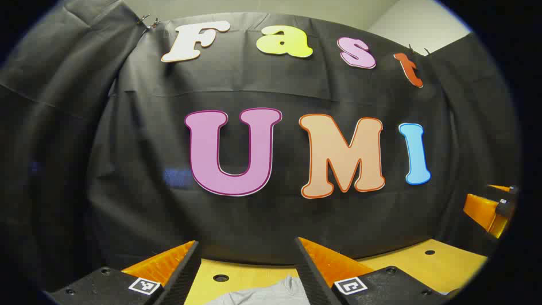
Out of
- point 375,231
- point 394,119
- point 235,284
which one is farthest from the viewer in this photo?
point 394,119

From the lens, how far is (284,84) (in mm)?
618

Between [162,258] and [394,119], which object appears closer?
[162,258]

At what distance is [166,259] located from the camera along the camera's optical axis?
87 mm

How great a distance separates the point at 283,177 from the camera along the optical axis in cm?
57.7

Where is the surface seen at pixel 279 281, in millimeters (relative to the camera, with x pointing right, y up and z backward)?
(42, -427, -414)

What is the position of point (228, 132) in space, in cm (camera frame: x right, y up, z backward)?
(-13.8, 7.3, -58.3)

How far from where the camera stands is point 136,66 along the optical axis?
557 millimetres

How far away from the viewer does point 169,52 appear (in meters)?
0.621

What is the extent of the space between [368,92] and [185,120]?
697 millimetres

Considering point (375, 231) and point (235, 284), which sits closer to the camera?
point (235, 284)

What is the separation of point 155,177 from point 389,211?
84.6 cm

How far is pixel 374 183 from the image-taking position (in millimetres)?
565

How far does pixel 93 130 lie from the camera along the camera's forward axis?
0.441m

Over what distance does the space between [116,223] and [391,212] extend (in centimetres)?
101.5

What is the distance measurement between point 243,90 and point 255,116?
124 millimetres

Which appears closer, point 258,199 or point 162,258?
point 162,258

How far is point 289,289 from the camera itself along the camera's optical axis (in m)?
0.376

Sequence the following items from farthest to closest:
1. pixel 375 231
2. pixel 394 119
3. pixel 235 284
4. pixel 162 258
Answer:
pixel 394 119 → pixel 375 231 → pixel 235 284 → pixel 162 258

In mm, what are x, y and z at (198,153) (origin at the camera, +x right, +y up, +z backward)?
(-235, -3, -563)

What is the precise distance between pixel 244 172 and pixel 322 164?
255 millimetres

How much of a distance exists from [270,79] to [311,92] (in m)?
0.156

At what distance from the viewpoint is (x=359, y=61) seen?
25.68 inches
